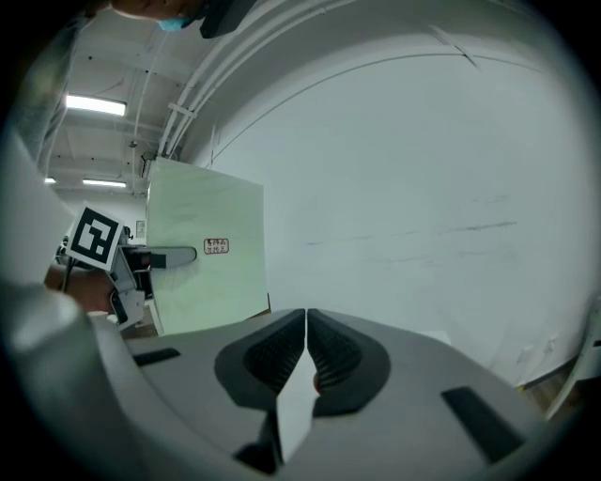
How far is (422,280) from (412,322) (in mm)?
199

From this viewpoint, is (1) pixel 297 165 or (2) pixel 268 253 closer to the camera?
(1) pixel 297 165

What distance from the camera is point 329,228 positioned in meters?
0.683

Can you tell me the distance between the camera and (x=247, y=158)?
103.2 cm

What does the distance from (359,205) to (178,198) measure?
2.060ft

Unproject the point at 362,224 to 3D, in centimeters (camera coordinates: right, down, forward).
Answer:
(25.9, -6.5, 60.1)

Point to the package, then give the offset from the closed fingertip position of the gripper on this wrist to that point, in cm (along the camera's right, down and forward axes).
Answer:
(208, 255), offset (-17.6, -2.2, 13.3)

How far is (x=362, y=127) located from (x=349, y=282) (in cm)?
77.4

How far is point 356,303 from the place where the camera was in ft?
2.010

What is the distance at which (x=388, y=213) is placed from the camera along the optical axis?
0.543 m

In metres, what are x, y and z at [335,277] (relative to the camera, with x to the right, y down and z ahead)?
(0.155, 0.190, 0.667)

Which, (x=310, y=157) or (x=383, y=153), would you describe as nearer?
(x=383, y=153)

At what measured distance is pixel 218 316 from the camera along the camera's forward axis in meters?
0.246

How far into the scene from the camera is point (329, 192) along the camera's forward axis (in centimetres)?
68.0

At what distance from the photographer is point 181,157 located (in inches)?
92.90

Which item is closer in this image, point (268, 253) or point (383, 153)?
point (383, 153)

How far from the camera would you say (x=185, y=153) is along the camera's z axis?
2242 mm

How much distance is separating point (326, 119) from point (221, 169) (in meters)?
1.165
